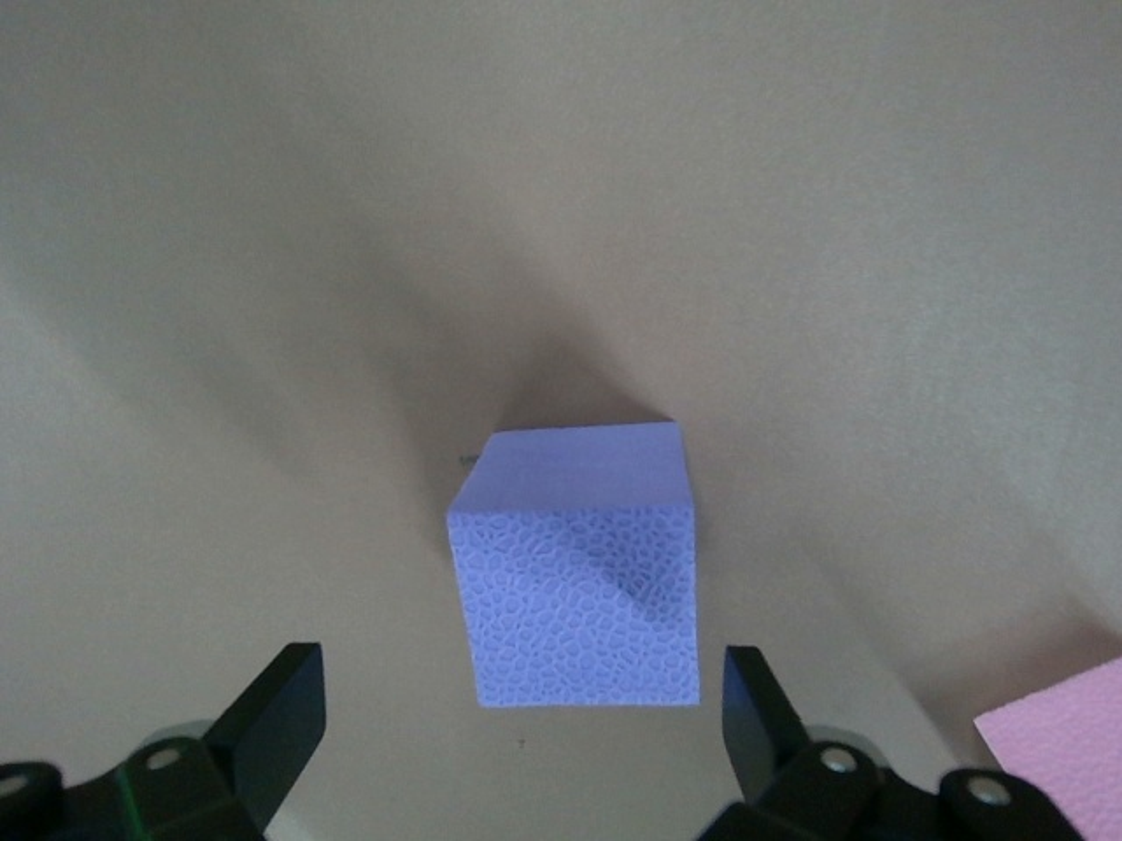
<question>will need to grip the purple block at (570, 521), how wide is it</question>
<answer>About 5.8 cm.</answer>
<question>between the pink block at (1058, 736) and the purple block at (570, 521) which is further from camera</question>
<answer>The pink block.</answer>
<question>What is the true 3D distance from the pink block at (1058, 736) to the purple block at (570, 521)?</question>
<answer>About 18.9 cm.</answer>
